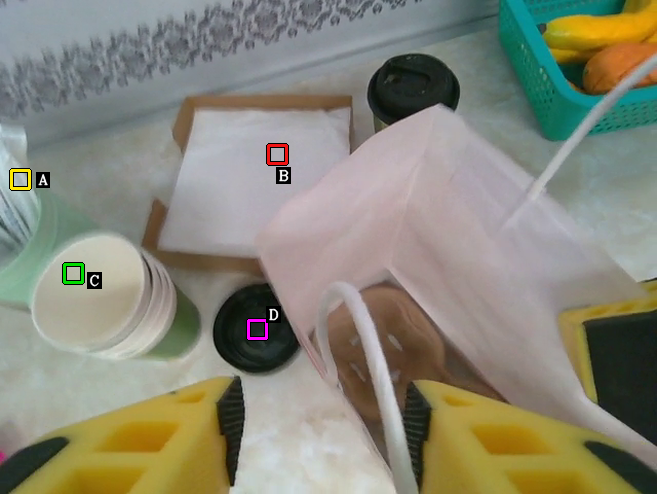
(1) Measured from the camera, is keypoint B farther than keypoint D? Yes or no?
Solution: yes
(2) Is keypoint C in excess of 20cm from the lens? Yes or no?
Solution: yes
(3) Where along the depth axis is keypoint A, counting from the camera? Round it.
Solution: approx. 31cm
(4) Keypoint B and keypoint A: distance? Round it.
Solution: approx. 25cm
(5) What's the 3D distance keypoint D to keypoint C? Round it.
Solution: approx. 17cm
